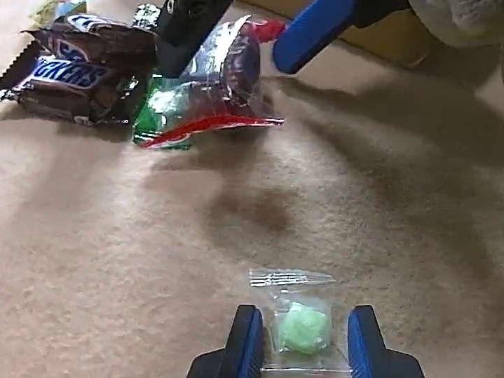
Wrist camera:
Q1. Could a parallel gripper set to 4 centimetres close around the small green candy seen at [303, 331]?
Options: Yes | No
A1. Yes

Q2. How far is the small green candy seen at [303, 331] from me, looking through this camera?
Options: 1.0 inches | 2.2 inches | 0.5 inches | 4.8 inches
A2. 4.8 inches

